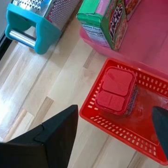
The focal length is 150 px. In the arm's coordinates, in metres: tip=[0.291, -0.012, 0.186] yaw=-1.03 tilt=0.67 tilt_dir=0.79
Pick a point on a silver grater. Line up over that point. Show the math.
Silver grater: at (39, 18)
Where the gripper would land: (126, 124)
Gap right in the picture ~ -0.154 m
Gap up in the picture ~ 0.198 m
Picture right, in the arm's axes = (cos(yaw), sin(yaw)) = (cos(-1.03), sin(-1.03)) = (0.515, -0.857)
Picture up, in the arm's axes = (-sin(yaw), cos(yaw)) = (0.857, 0.515)
Move = gap right * picture right + gap up * picture up = -0.154 * (0.515, -0.857) + 0.198 * (0.857, 0.515) = (0.090, 0.234) m
New position = tip + move = (0.291, -0.012) + (0.090, 0.234) = (0.381, 0.222) m
Distance to move = sqrt(0.090**2 + 0.234**2) = 0.251 m
Lined up to begin with (within 0.02 m)? 0.251 >= 0.02, so no
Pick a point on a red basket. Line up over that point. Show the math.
Red basket: at (101, 125)
Where the gripper would land: (126, 124)
Gap right in the picture ~ -0.038 m
Gap up in the picture ~ -0.003 m
Picture right, in the arm's axes = (cos(yaw), sin(yaw)) = (cos(-1.03), sin(-1.03)) = (0.515, -0.857)
Picture up, in the arm's axes = (-sin(yaw), cos(yaw)) = (0.857, 0.515)
Move = gap right * picture right + gap up * picture up = -0.038 * (0.515, -0.857) + (-0.003) * (0.857, 0.515) = (-0.022, 0.031) m
New position = tip + move = (0.291, -0.012) + (-0.022, 0.031) = (0.269, 0.019) m
Distance to move = sqrt((-0.022)**2 + 0.031**2) = 0.038 m
Lined up to begin with (within 0.02 m)? 0.038 >= 0.02, so no
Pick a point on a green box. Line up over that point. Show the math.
Green box: at (102, 23)
Where the gripper would land: (126, 124)
Gap right in the picture ~ -0.022 m
Gap up in the picture ~ 0.133 m
Picture right, in the arm's axes = (cos(yaw), sin(yaw)) = (cos(-1.03), sin(-1.03)) = (0.515, -0.857)
Picture up, in the arm's axes = (-sin(yaw), cos(yaw)) = (0.857, 0.515)
Move = gap right * picture right + gap up * picture up = -0.022 * (0.515, -0.857) + 0.133 * (0.857, 0.515) = (0.103, 0.087) m
New position = tip + move = (0.291, -0.012) + (0.103, 0.087) = (0.394, 0.075) m
Distance to move = sqrt(0.103**2 + 0.087**2) = 0.135 m
Lined up to begin with (within 0.02 m)? 0.135 >= 0.02, so no
